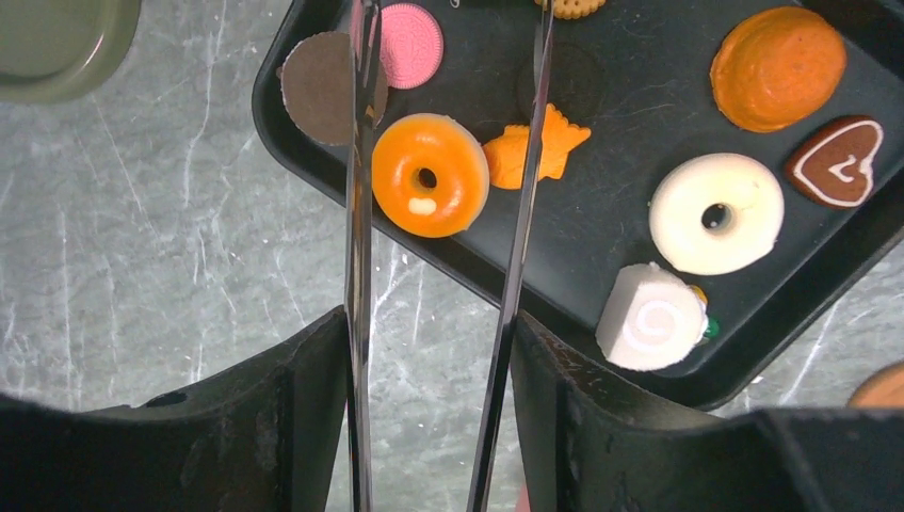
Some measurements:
the orange cookie at (779, 63) offset from gripper (L/R) (millimeters; use signs: + is right):
+168
remaining fingertip advance to the orange cookie at (779, 63) (millimeters):
139
